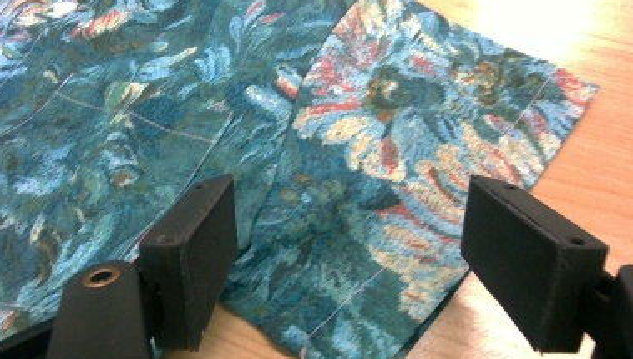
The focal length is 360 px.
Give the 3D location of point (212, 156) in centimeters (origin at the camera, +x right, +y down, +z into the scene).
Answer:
(-4.3, -1.0, 15.1)

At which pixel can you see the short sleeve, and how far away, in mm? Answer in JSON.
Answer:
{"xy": [416, 146], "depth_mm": 144}

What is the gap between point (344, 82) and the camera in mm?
161

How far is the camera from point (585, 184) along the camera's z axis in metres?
0.13

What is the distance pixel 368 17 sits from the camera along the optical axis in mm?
179

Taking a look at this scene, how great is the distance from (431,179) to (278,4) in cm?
12.2

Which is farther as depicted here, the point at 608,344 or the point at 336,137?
the point at 336,137

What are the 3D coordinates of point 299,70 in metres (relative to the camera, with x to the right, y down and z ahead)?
(-0.008, -0.049, 0.165)

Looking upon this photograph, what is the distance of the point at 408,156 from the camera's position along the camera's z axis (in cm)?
14.3

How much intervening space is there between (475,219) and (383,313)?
0.04 m

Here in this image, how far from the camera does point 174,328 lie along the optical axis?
6.9 cm

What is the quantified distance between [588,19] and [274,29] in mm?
156

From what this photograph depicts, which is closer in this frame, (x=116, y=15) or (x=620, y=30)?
(x=620, y=30)

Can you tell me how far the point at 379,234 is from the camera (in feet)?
0.42

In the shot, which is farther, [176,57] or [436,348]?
[176,57]

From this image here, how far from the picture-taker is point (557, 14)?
7.15 inches

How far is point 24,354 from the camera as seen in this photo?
58 mm

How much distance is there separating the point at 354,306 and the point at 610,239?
88 millimetres
